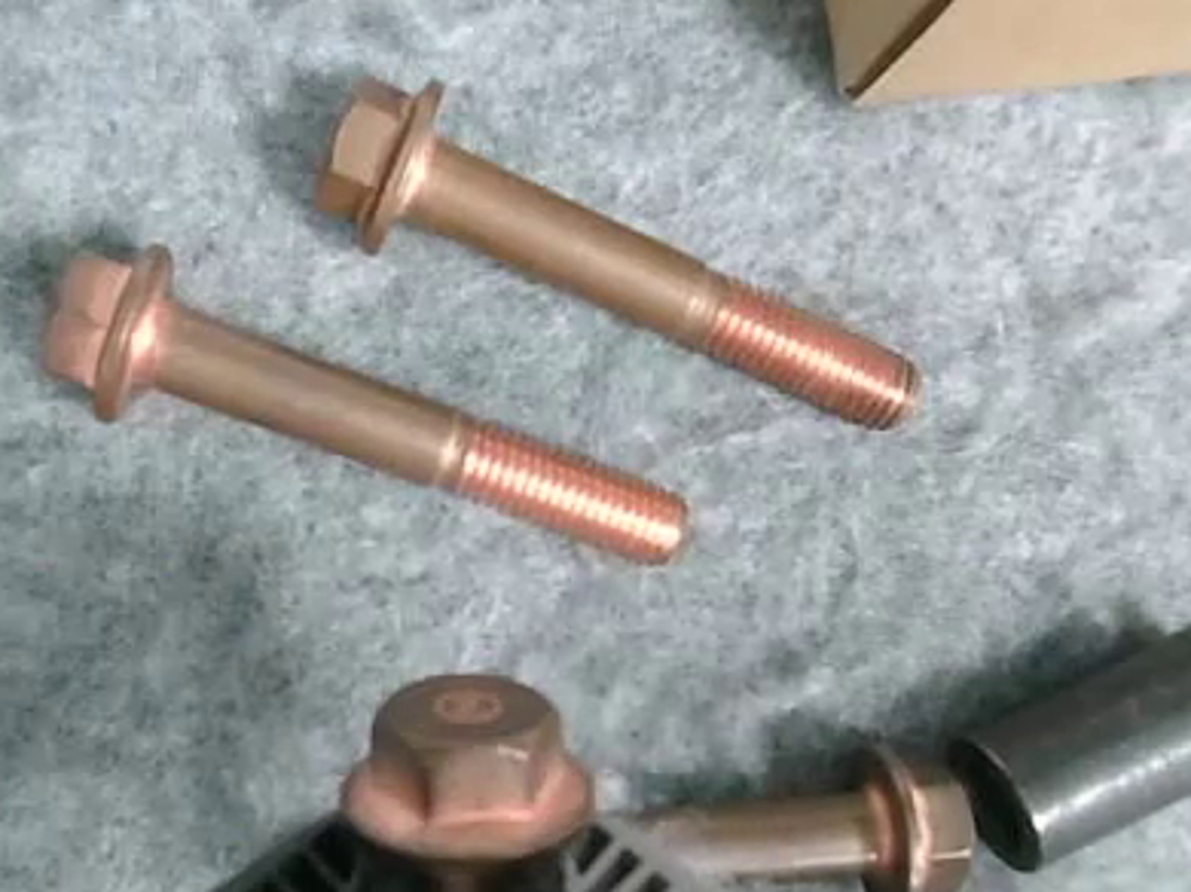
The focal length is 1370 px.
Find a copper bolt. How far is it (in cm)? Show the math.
Pixel: (395, 169)
Edge pixels: (339, 129), (795, 397)
Size in pixels = √((795 − 339)² + (397 − 129)²) = 529 px
True size ≈ 6.3 cm
Distance from the camera = focal length × true size / size in pixels = 1370 × 6.3 / 529 = 16.3 cm
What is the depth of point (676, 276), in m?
0.162
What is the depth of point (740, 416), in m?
0.170
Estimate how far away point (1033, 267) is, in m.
0.176
